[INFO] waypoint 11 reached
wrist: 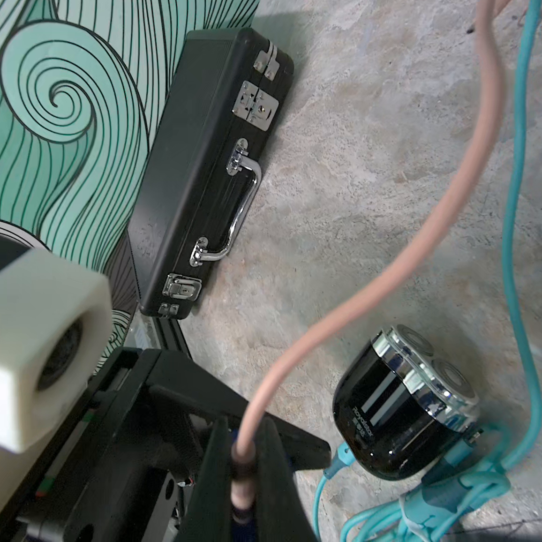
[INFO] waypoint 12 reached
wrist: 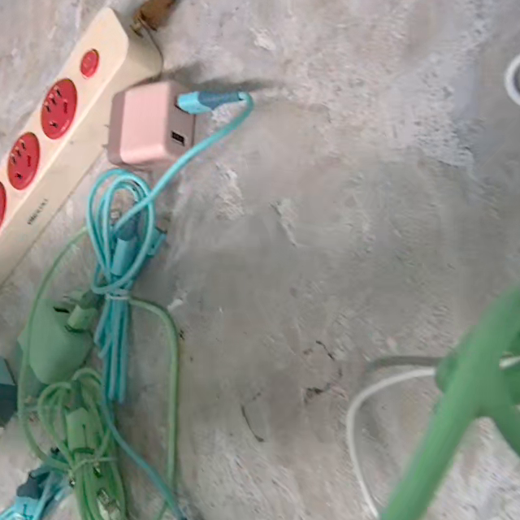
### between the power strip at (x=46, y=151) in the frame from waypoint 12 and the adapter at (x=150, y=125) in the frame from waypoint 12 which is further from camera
The power strip, I'd say.

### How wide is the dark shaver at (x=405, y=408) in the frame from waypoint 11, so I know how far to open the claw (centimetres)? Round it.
My estimate is 7 centimetres.

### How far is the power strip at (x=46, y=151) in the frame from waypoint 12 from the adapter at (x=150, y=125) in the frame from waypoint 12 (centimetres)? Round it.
Around 9 centimetres, point to point.

